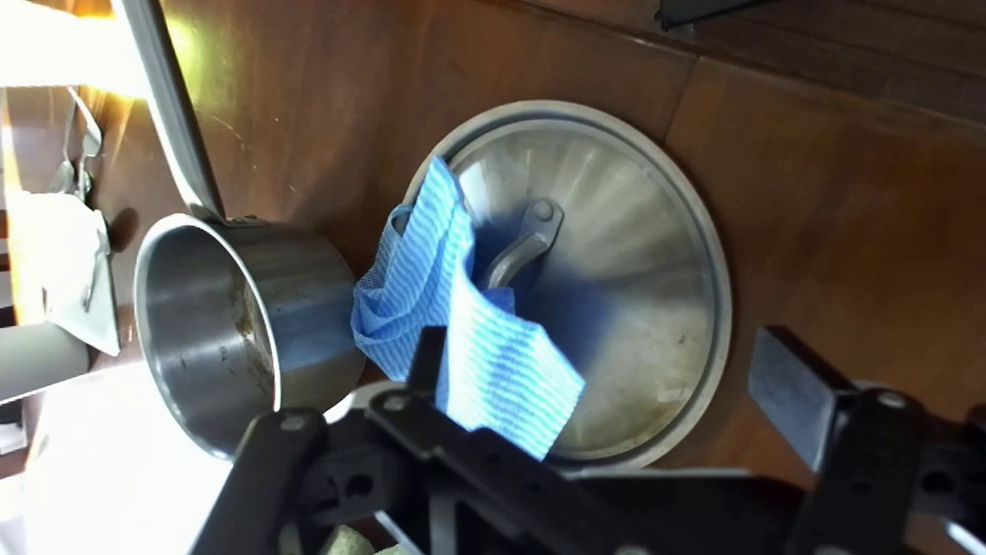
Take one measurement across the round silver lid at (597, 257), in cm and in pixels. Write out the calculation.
Actual size ≈ 17.9 cm
Endpoints: (531, 101), (675, 443)
Size in the image = sqrt((675 - 531)^2 + (443 - 101)^2) = 371 px
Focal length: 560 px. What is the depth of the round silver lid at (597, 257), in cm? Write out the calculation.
Distance from the camera = focal length * actual size / size in the image = 560 * 17.9 / 371 = 27.0 cm
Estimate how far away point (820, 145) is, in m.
0.218
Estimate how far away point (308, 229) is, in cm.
37.0
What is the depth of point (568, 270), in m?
0.287
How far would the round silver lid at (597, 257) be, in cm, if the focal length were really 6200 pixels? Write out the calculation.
Distance from the camera = focal length * actual size / size in the image = 6200 * 17.9 / 371 = 299.1 cm
